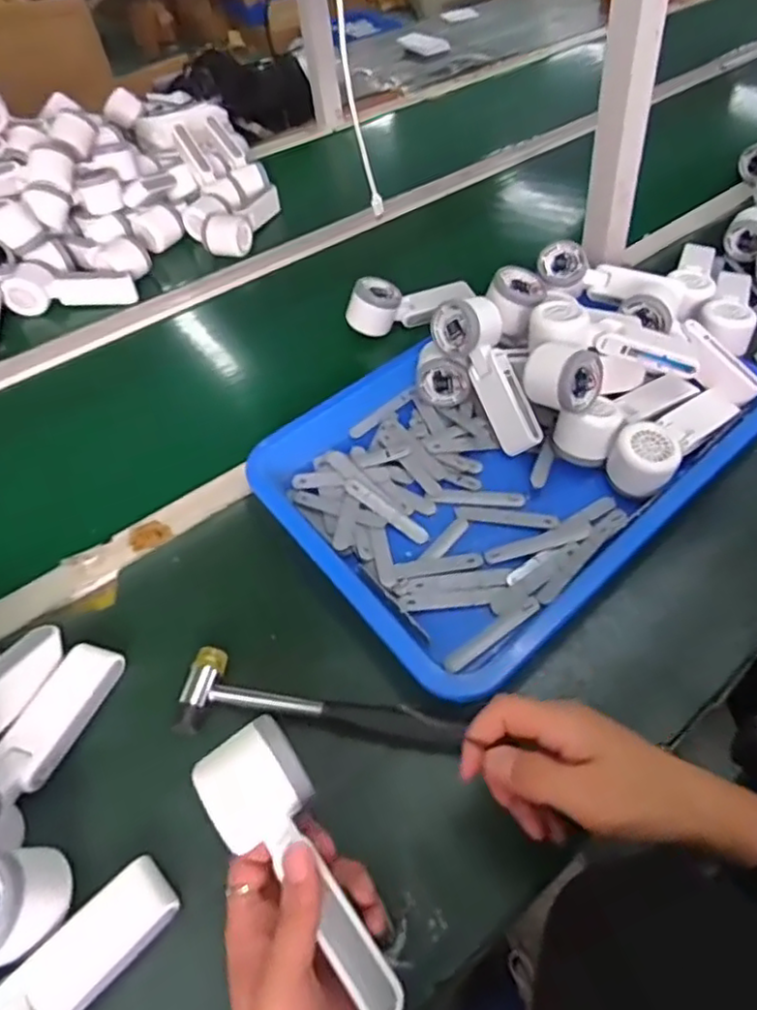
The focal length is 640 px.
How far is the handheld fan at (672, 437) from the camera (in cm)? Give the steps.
Opposite edges: (612, 487), (714, 389)
Real size ≈ 13.6 cm
Size in pixels = √((714 − 612)² + (487 − 389)²) = 141 px
Depth = focal length × real size ÷ size in pixels = 640 × 13.6 ÷ 141 = 61.7 cm
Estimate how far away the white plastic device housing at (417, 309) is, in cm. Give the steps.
Opposite edges: (352, 289), (472, 295)
Real size ≈ 15.0 cm
Size in pixels = √((472 − 352)² + (295 − 289)²) = 120 px
Depth = focal length × real size ÷ size in pixels = 640 × 15.0 ÷ 120 = 80.0 cm
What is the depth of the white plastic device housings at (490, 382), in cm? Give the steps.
Opposite edges: (457, 298), (515, 456)
Real size ≈ 16.9 cm
Size in pixels = √((515 − 457)² + (456 − 298)²) = 168 px
Depth = focal length × real size ÷ size in pixels = 640 × 16.9 ÷ 168 = 64.4 cm
